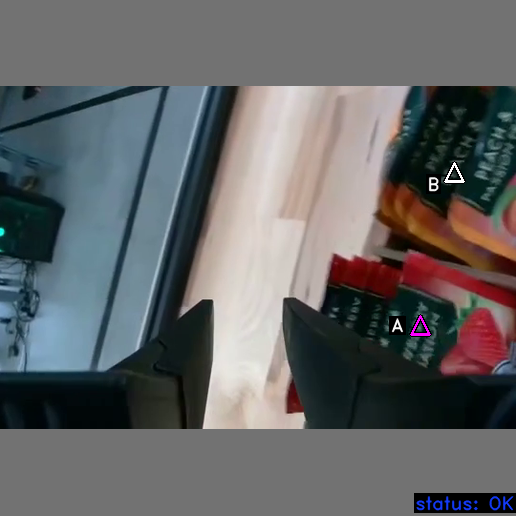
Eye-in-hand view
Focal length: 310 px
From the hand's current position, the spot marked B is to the right.
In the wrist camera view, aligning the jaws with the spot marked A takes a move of 6.0 centimeters right and 0.3 centimeters down.
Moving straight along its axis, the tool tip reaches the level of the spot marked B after 1.3 centimeters.
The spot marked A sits 10.8 centimeters from the camera.
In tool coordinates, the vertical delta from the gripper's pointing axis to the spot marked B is 4.8 centimeters up.
